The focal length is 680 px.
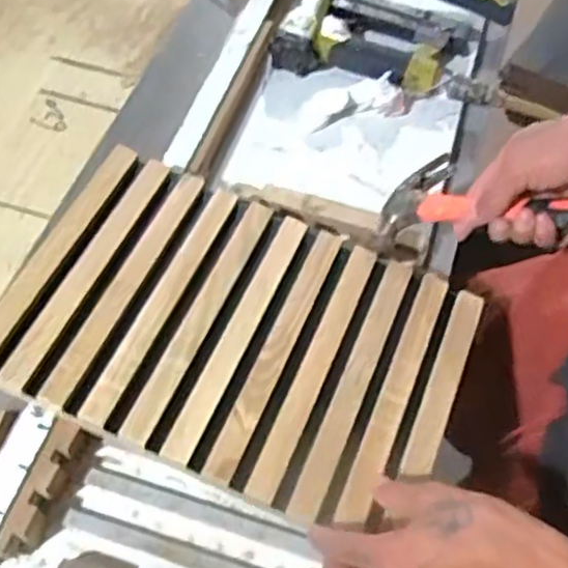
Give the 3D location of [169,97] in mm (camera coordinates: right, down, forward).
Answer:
(-122, -196, 741)

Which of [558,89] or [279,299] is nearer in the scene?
[279,299]

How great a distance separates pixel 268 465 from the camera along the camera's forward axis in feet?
1.55

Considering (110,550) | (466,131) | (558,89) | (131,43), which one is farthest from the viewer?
(558,89)

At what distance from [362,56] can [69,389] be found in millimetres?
462

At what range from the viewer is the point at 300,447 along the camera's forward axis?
1.600ft

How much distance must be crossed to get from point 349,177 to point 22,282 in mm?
314

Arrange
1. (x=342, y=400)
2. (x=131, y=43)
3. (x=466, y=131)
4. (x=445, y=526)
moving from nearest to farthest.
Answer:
(x=445, y=526) → (x=342, y=400) → (x=466, y=131) → (x=131, y=43)

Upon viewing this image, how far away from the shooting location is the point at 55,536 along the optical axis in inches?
18.39

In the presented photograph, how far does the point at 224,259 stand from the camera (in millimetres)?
556

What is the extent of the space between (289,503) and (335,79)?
459 millimetres

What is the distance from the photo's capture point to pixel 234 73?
0.70m

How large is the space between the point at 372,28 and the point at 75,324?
1.587ft

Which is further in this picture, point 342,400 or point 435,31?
point 435,31

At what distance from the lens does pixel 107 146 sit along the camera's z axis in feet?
2.31

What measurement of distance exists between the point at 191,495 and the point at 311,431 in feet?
0.33

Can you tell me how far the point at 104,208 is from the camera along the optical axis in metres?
0.57

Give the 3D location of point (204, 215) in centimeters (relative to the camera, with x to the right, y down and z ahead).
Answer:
(-6.7, -5.7, 57.7)

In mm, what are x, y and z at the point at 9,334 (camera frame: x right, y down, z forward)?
(-202, 37, 499)

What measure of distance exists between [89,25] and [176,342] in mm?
474

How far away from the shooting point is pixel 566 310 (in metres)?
0.59

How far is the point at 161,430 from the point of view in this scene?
475 millimetres

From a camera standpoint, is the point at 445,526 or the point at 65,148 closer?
the point at 445,526
